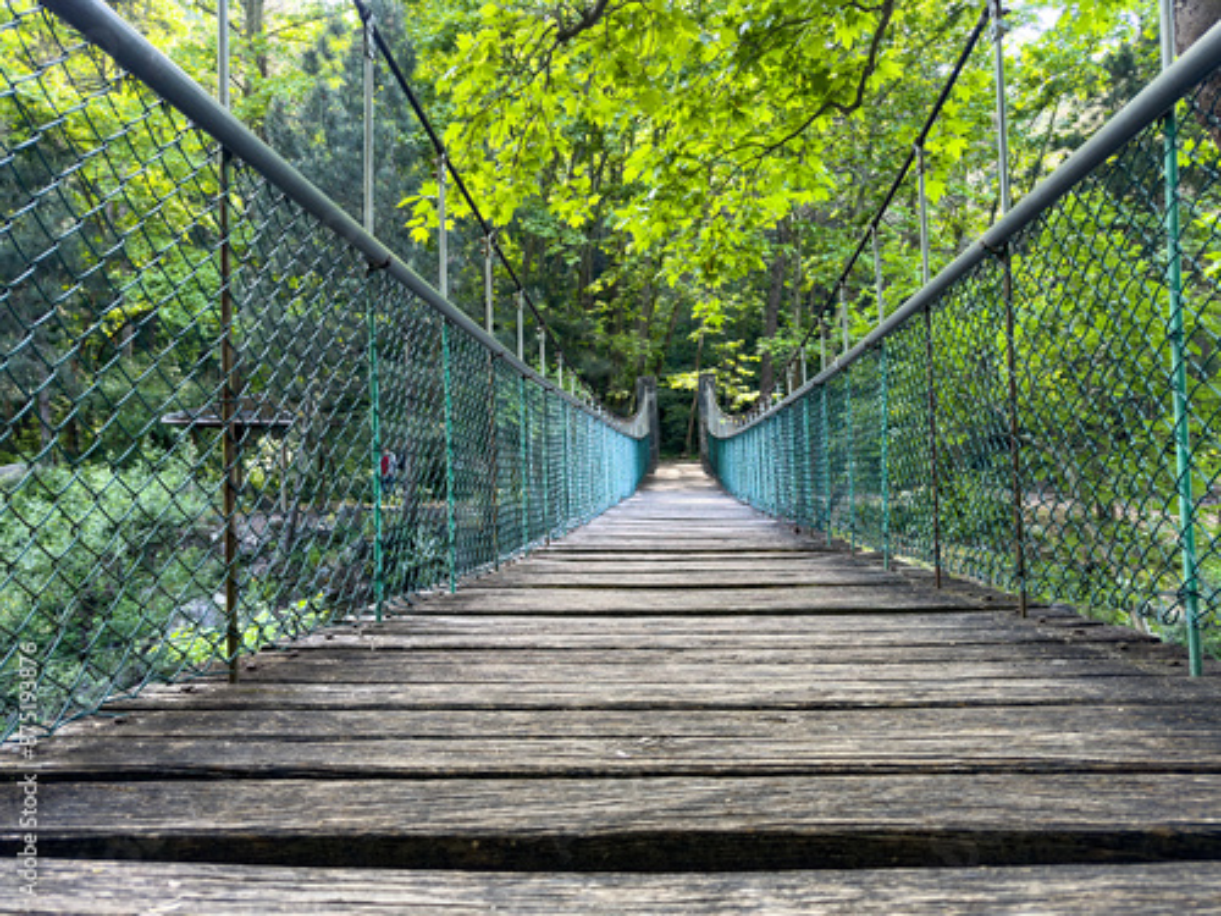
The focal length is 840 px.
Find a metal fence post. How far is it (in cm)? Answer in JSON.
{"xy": [372, 306], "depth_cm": 183.1}
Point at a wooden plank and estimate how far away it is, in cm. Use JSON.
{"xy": [653, 668], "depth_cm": 158.5}
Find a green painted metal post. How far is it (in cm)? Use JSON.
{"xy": [1180, 394], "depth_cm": 132.9}
